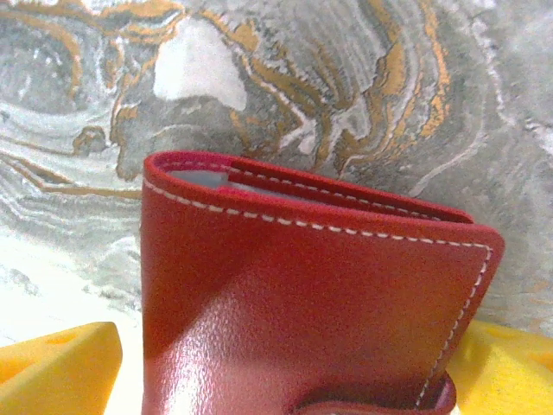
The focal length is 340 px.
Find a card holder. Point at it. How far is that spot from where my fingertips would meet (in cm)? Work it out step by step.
Where the fingertips would meet: at (281, 335), depth: about 9.3 cm
Card holder: at (311, 294), depth: about 6.5 cm
Forward = object depth - fingertip depth = 6.5 - 9.3 = -2.8 cm
Right of the fingertips: about 0.5 cm
Down from the fingertips: about -1.9 cm
Straight-line distance = sqrt(forward^2 + right^2 + down^2) = sqrt((-2.8)^2 + 0.5^2 + (-1.9)^2) = 3.4 cm
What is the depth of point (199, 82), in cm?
7.5
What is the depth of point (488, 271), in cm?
6.7
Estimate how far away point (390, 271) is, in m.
0.064
